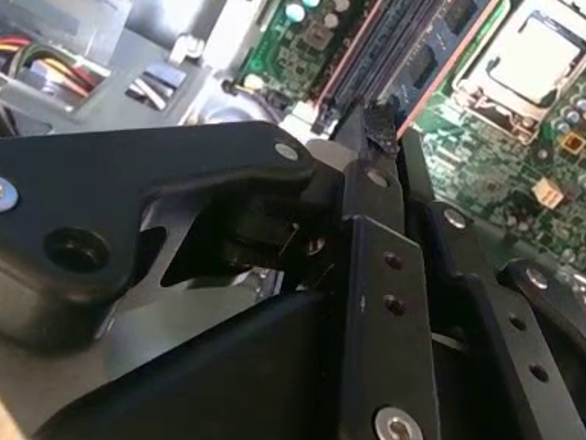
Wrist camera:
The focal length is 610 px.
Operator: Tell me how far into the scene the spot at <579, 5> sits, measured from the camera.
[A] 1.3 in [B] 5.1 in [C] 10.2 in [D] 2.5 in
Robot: [C]
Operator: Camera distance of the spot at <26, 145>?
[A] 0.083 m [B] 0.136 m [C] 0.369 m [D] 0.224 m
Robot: [A]
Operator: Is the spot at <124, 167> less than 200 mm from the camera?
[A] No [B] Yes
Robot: [B]
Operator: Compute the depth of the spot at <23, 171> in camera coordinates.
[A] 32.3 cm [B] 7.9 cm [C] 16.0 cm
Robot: [B]
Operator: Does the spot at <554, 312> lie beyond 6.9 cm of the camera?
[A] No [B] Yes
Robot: [B]
